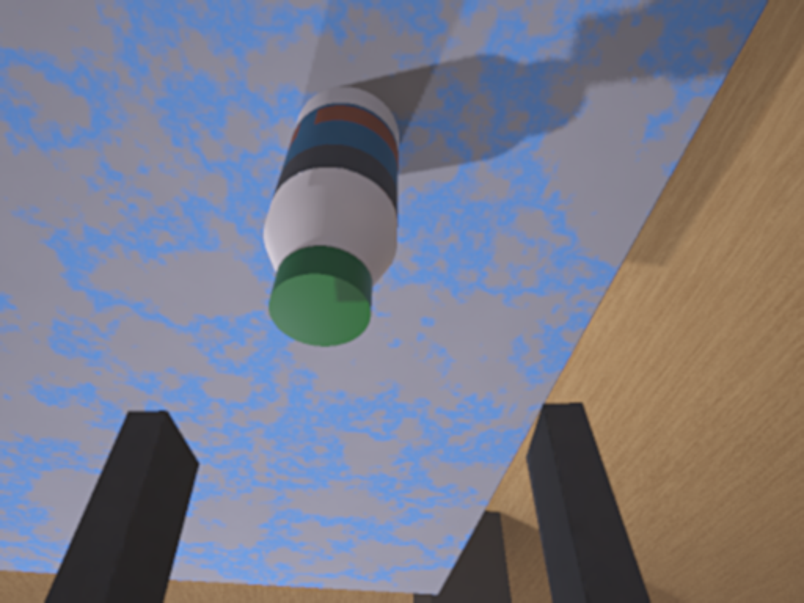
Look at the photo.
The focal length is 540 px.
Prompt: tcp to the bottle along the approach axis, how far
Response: roughly 7.1 centimetres

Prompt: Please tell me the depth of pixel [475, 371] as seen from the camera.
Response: roughly 34.9 centimetres

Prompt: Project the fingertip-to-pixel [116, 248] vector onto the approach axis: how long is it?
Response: roughly 15.4 centimetres

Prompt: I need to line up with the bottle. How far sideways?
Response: left 1.0 centimetres

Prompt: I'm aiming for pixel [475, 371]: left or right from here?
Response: right

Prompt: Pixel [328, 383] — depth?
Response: roughly 35.8 centimetres

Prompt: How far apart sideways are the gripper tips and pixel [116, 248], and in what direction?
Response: left 13.6 centimetres

